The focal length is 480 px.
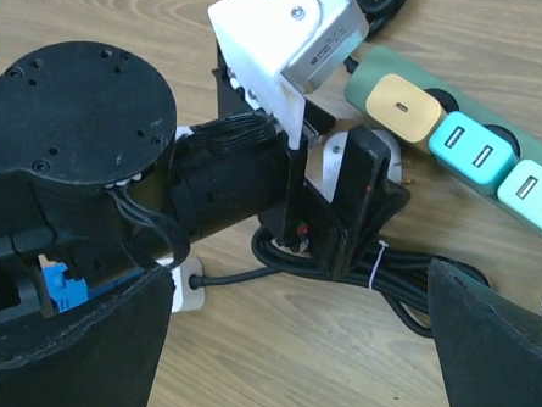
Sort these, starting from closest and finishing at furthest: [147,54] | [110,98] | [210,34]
1. [110,98]
2. [210,34]
3. [147,54]

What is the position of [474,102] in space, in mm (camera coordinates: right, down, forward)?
(128, -63, 292)

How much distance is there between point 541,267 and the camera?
287 mm

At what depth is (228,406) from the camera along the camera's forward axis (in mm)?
402

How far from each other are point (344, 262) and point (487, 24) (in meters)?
0.194

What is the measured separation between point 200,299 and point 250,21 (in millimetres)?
273

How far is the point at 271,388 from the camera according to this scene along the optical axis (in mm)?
382

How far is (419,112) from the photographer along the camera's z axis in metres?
0.260

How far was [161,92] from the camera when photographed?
174 mm

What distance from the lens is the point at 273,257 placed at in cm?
35.3

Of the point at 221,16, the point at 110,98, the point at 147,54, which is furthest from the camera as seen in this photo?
the point at 147,54

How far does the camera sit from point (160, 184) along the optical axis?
0.611 feet

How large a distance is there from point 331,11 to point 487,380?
15.2 centimetres

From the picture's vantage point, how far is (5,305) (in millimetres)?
206

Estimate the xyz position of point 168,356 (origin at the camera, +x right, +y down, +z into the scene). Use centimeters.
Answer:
(-9.2, 13.8, 44.1)

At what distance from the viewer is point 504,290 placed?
29.7 centimetres

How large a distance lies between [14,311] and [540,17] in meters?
0.339

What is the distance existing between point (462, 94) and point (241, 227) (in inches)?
8.07

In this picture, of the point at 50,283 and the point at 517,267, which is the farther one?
the point at 50,283

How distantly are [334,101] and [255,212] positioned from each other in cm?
15.2

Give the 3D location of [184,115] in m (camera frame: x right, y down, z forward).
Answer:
(-0.079, -0.081, 0.454)

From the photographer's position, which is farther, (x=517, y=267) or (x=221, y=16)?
(x=517, y=267)

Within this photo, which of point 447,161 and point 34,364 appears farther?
point 447,161
